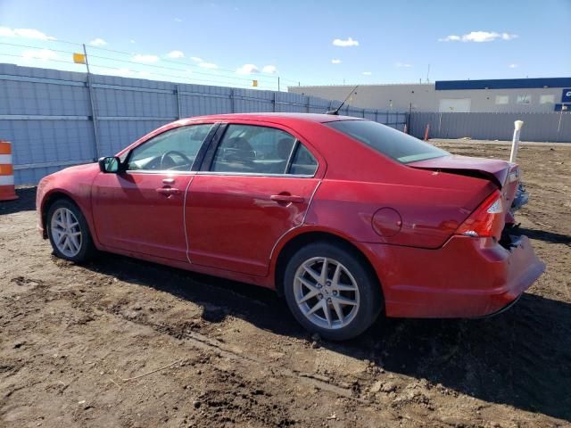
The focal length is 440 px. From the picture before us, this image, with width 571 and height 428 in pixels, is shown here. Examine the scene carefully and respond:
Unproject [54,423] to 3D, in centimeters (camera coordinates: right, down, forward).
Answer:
(-124, 113, 234)

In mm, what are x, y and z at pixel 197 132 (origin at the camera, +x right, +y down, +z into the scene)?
(-794, -738, 3939)

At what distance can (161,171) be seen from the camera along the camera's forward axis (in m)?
3.98

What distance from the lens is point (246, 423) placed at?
2348 millimetres

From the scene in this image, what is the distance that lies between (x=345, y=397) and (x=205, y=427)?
825mm

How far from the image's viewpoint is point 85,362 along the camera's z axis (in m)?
2.90

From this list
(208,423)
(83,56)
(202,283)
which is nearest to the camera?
(208,423)

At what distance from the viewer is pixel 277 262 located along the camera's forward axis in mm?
3330

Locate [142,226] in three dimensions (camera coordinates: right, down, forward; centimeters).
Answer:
(-132, 11, 402)

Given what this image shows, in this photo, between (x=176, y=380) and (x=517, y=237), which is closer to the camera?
(x=176, y=380)

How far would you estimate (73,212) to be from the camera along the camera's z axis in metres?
4.56

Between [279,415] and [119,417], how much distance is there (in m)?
0.88

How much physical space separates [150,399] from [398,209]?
6.18 feet

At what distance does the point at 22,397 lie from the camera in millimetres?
2553

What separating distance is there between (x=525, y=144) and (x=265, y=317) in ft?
107

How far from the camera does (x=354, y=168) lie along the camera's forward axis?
10.0 ft

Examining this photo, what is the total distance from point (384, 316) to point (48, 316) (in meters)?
2.72

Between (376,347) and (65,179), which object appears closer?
(376,347)

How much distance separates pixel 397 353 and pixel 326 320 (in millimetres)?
535

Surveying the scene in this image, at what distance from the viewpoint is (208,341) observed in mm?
3166

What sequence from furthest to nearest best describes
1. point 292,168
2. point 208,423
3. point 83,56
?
point 83,56, point 292,168, point 208,423

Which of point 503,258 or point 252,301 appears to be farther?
point 252,301

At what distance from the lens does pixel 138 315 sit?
11.7ft
